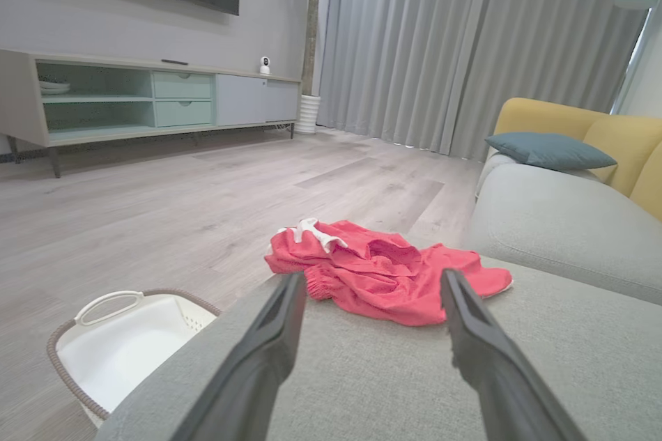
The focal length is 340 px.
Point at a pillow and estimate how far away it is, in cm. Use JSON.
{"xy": [548, 152], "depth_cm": 162.4}
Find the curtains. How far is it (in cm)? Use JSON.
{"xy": [455, 63], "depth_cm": 341.7}
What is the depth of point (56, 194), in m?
1.31
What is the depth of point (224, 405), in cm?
6.2
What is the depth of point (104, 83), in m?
1.64
